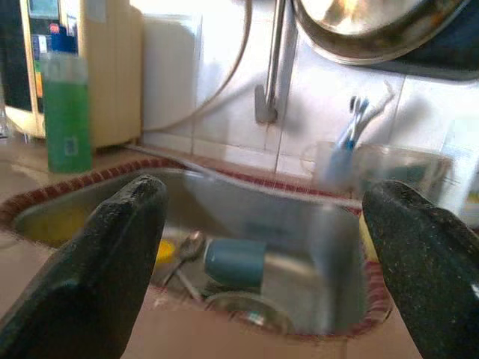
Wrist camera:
### Find the real distance, not the image one, between the blue cup and the spoon.
[1] 13.0 centimetres [2] 8.9 centimetres
[1]

### Determine the physical width of the blue cup.
[1] 5.1 centimetres [2] 1.5 centimetres [3] 2.8 centimetres [4] 9.3 centimetres
[4]

